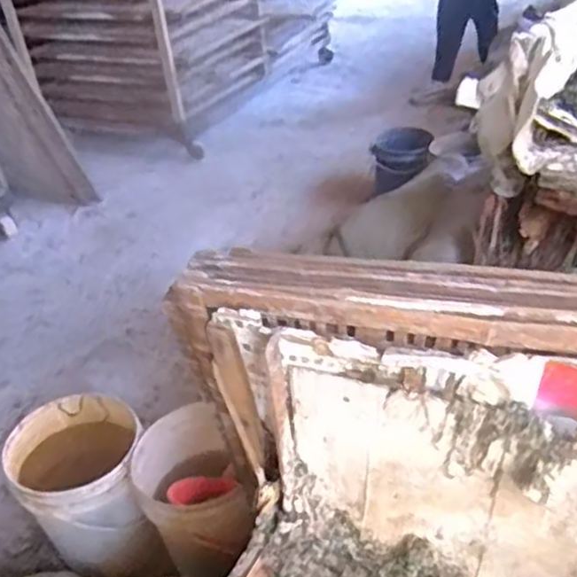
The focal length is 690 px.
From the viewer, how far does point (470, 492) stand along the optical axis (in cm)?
74.4

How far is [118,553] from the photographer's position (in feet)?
4.939

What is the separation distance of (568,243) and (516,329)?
119.1cm

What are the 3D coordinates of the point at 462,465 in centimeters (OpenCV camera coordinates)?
(19.1, 19.5, 73.2)

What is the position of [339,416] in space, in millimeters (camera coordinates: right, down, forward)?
(60, 150, 790)

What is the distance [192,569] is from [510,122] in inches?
46.34

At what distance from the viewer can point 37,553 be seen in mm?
1669

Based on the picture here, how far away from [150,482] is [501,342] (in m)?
1.047

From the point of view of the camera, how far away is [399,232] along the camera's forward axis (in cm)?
232.6

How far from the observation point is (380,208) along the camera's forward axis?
94.31 inches

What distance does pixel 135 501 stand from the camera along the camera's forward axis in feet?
4.689

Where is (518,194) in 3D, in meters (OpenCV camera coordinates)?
(0.555, -0.219, 1.707)

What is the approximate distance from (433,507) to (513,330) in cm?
24.7

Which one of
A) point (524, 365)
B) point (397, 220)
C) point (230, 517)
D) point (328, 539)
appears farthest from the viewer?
point (397, 220)

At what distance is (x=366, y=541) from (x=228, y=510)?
2.022ft

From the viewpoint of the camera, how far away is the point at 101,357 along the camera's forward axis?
2.306 meters

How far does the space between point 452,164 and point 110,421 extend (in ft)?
4.829

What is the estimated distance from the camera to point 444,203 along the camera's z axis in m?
2.223

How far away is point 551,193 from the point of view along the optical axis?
60.81 inches

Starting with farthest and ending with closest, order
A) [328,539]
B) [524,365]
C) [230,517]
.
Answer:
[230,517] → [328,539] → [524,365]

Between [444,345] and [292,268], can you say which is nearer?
[444,345]

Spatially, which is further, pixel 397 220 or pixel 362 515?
pixel 397 220
